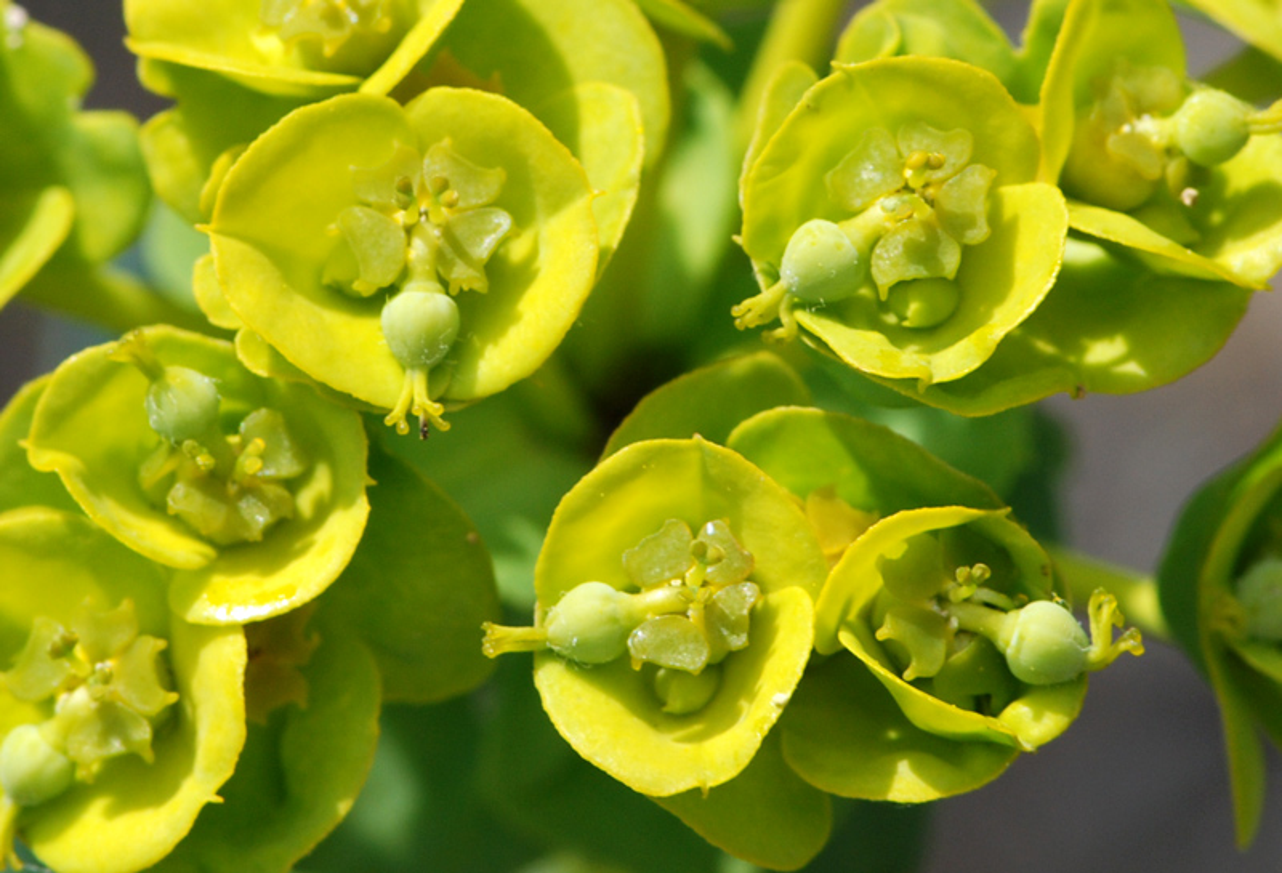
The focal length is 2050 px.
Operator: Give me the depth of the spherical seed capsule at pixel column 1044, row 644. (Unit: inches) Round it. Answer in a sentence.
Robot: The camera sees the spherical seed capsule at pixel column 1044, row 644 at a depth of 3 inches.
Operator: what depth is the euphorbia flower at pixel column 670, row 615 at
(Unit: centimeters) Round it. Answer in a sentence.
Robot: From the viewpoint of this photo, the euphorbia flower at pixel column 670, row 615 is 7 centimeters away.
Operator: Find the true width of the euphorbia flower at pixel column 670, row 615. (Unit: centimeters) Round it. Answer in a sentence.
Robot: Edge to edge, the euphorbia flower at pixel column 670, row 615 spans 1 centimeter.
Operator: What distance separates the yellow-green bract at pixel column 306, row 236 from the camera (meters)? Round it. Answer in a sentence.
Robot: The z-distance from the camera to the yellow-green bract at pixel column 306, row 236 is 0.08 meters.
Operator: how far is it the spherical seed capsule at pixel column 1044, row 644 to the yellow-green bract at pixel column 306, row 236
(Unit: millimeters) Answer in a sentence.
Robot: A straight line from the spherical seed capsule at pixel column 1044, row 644 to the yellow-green bract at pixel column 306, row 236 would be 30 millimeters long.
